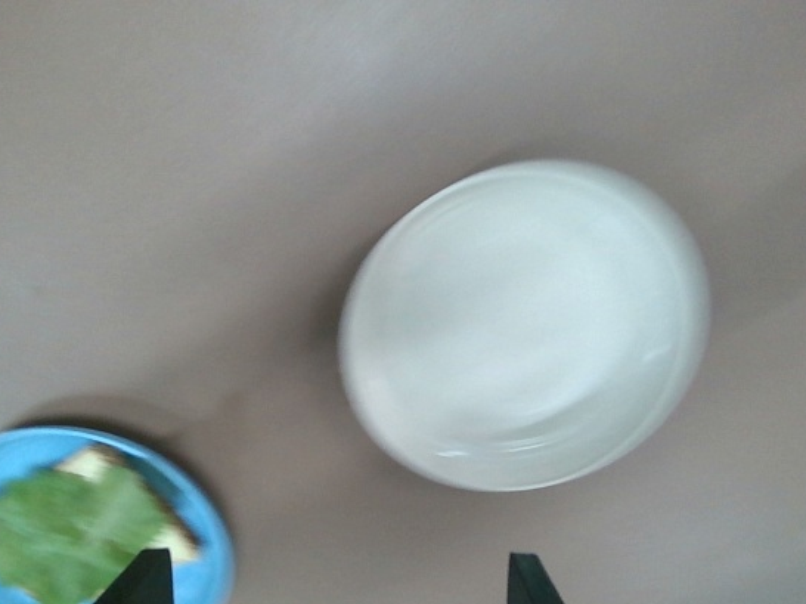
width of the cream-white plate?
1. 0.06 m
2. 0.14 m
3. 0.09 m
4. 0.22 m
Answer: 4.
Depth of the leaf from the viewer?
1. 0.61 m
2. 0.38 m
Answer: 2.
How far does the camera sit from the cream-white plate?
1. 0.70 m
2. 0.16 m
3. 0.34 m
Answer: 3.
